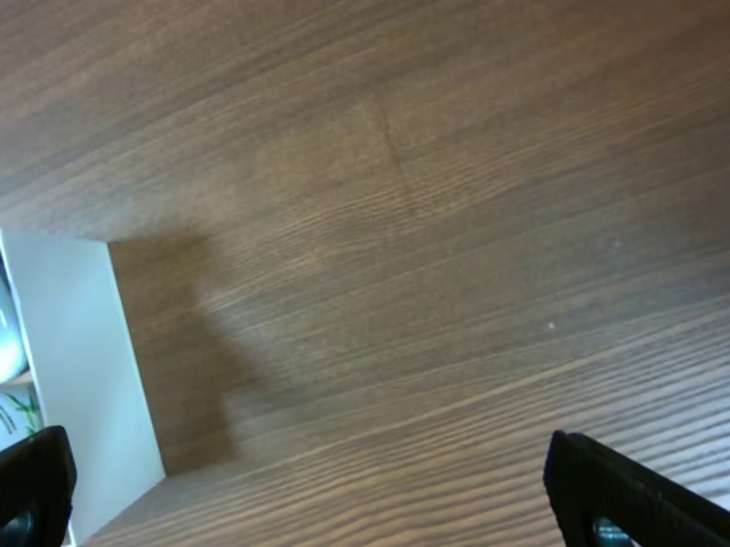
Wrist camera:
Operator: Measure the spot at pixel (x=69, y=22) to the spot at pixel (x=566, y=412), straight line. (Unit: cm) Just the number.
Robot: 47.3
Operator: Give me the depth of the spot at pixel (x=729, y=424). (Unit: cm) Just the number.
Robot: 32.7
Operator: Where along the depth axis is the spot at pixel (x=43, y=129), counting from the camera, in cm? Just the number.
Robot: 37.3
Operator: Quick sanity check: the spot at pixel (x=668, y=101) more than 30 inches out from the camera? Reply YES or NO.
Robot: NO
